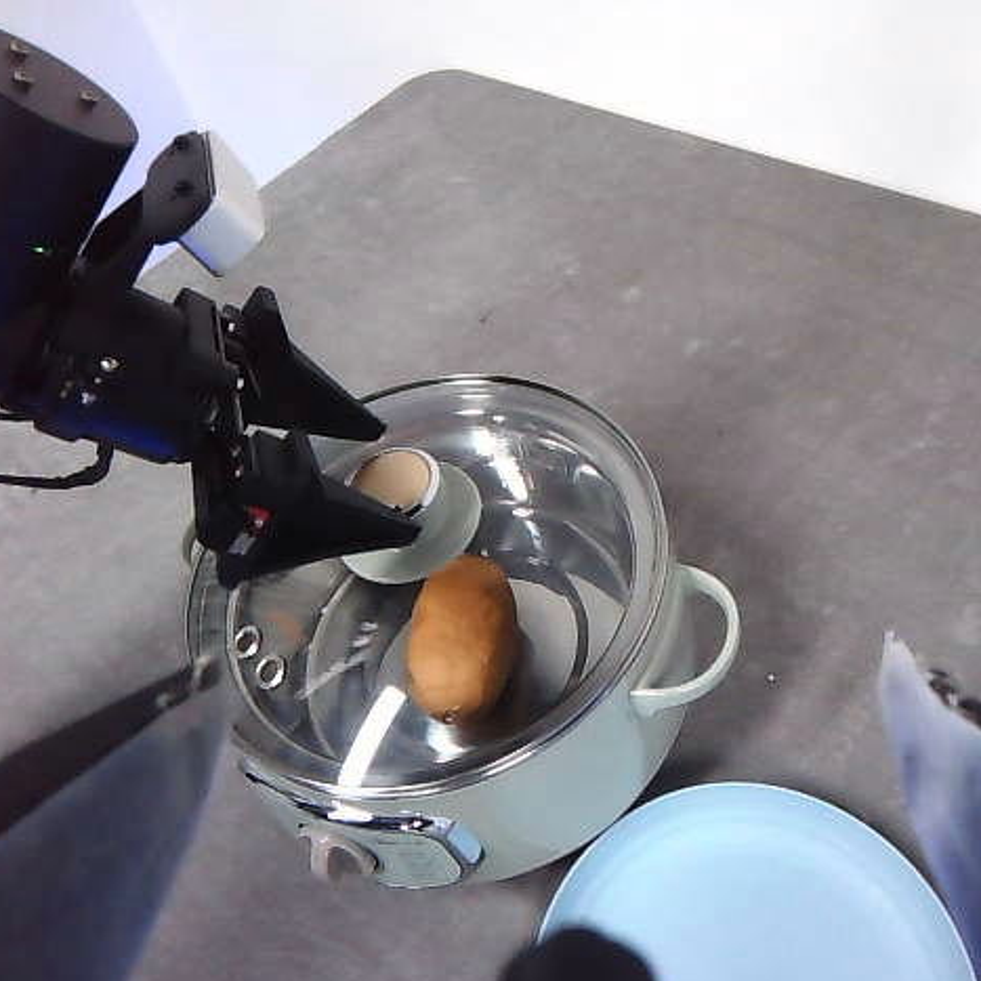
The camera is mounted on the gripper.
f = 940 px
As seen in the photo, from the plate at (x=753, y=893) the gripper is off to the left.
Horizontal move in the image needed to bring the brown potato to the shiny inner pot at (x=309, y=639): left.
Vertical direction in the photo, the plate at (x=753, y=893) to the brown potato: up.
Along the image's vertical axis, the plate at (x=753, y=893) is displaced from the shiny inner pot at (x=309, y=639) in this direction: down.
